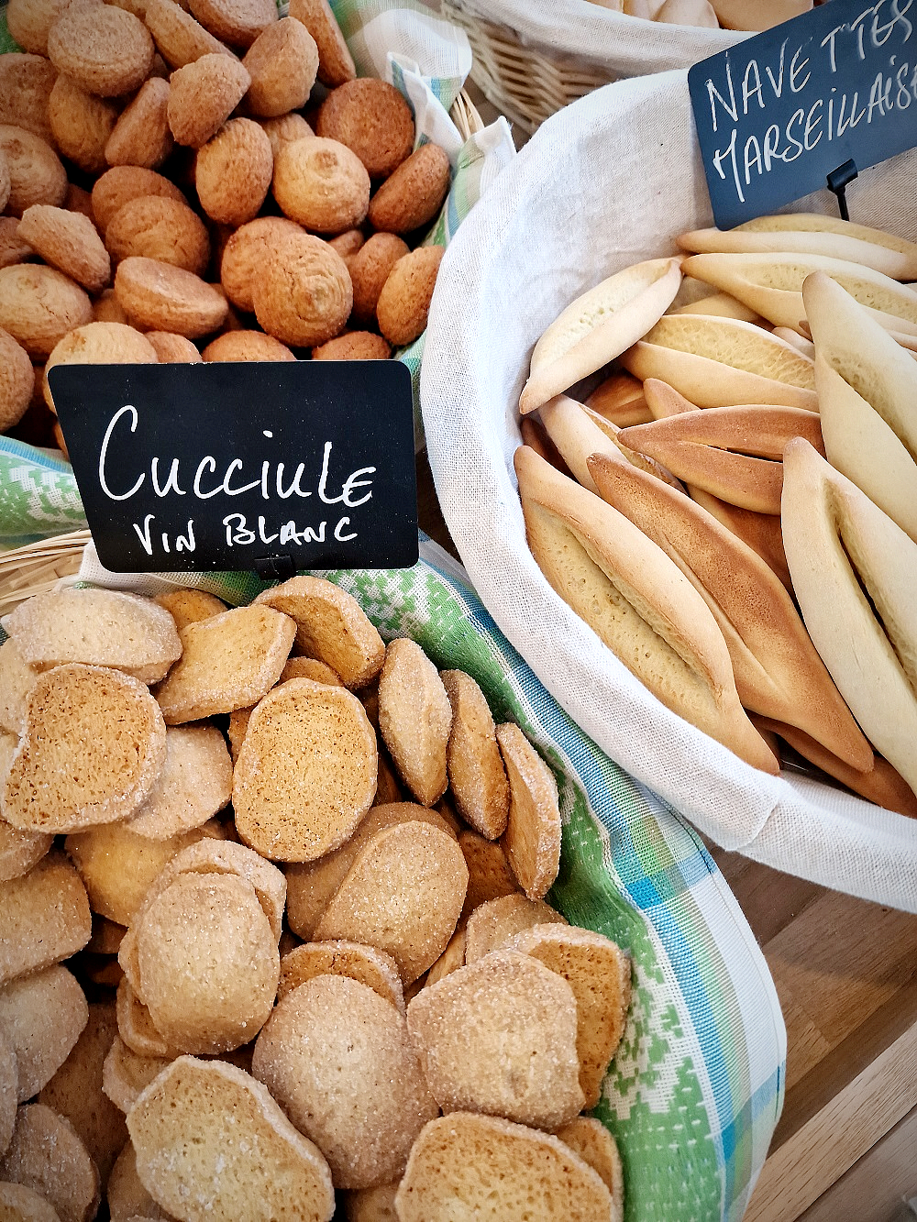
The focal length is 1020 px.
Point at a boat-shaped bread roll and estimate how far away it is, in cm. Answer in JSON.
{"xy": [635, 602], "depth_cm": 30.2}
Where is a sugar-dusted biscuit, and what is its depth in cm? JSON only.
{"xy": [345, 1078], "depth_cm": 26.0}
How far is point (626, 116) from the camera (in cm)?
37.5
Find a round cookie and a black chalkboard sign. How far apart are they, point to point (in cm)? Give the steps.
Round cookie: at (303, 291), depth ≈ 38.1 cm
Black chalkboard sign: at (242, 463), depth ≈ 28.6 cm
Gap across the image ≈ 7.8 cm
Depth gap = 38.1 − 28.6 = 9.5 cm
Total distance = √(gap across the image² + depth gap²) = √(7.8² + 9.5²) = 12.3 cm
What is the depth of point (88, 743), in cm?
28.3
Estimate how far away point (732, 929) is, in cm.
27.6
